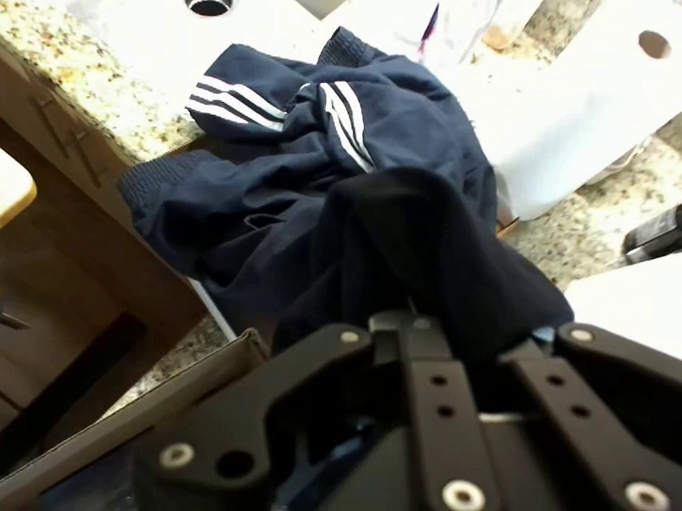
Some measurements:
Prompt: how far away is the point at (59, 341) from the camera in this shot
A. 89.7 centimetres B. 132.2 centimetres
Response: B. 132.2 centimetres

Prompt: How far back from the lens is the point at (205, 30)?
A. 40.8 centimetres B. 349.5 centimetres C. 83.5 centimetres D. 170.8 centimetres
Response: C. 83.5 centimetres

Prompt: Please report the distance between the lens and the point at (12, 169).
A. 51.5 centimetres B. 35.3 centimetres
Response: A. 51.5 centimetres

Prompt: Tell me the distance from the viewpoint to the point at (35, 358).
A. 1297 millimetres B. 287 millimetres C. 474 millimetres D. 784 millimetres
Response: A. 1297 millimetres

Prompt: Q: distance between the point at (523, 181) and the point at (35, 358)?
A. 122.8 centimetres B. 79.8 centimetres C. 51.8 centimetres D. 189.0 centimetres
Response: A. 122.8 centimetres

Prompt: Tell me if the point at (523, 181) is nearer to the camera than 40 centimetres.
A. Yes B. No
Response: B. No

